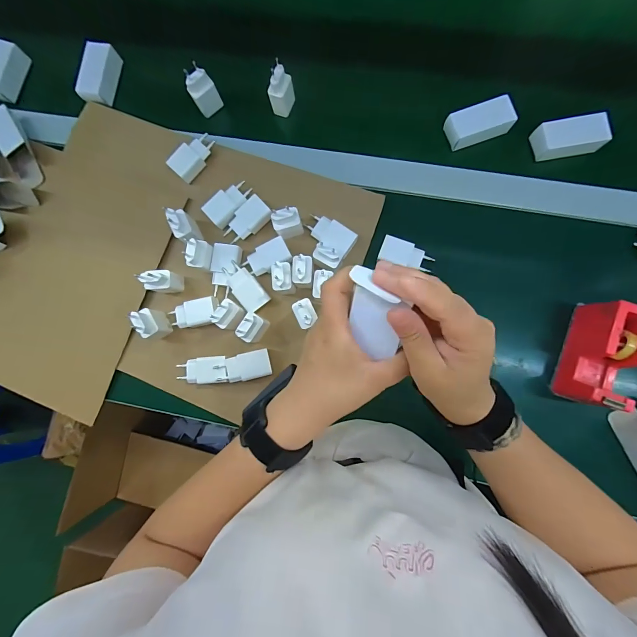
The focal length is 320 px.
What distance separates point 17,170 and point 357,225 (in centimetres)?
58.8

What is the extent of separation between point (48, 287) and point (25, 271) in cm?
5.1

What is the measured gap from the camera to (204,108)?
1.760ft

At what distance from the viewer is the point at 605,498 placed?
10.15 inches

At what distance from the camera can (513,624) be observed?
0.146 meters

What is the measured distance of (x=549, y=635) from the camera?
0.461 ft

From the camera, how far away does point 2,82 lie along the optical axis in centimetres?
54.9

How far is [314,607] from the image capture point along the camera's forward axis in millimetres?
153

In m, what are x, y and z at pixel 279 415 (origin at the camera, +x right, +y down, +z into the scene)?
(-0.031, 0.078, 0.259)

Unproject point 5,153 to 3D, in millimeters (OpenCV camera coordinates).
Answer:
(-507, -266, 521)

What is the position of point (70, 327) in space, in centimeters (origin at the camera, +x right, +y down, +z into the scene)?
(-51.7, 1.9, 67.3)

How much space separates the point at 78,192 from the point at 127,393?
1.200 feet

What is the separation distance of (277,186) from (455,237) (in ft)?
1.404

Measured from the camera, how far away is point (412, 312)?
22.4 centimetres

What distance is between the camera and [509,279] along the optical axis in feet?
2.283

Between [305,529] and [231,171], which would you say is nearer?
[305,529]

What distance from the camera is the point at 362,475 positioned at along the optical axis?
27.2cm

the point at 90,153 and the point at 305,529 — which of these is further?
the point at 90,153

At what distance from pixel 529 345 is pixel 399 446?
0.490 m

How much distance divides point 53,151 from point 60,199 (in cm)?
7.5

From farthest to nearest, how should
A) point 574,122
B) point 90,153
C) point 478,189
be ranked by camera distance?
point 478,189, point 90,153, point 574,122

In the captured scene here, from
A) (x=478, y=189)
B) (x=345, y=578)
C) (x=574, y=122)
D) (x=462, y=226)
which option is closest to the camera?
(x=345, y=578)

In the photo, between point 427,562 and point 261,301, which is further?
point 261,301
